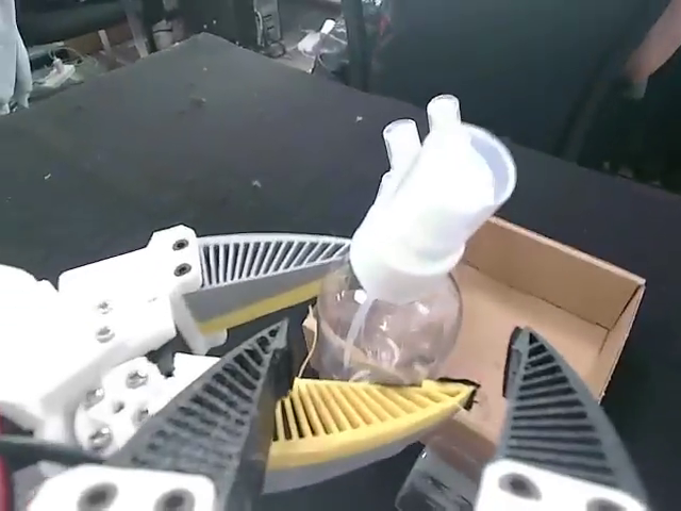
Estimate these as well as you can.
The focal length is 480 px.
> how far is the point at (526, 384) from the point at (494, 330) in real life
(Unit: meters)
0.226 metres
> How far off is the point at (498, 468) from the point at (426, 32) (meters)?
0.667 metres
> What is the distance between the camera and the point at (259, 98) (meters)?
0.534 metres
> What's the depth to the point at (498, 468) (meters)?
0.080 metres
> distance from camera to the point at (494, 330) (meters)?
0.319 metres
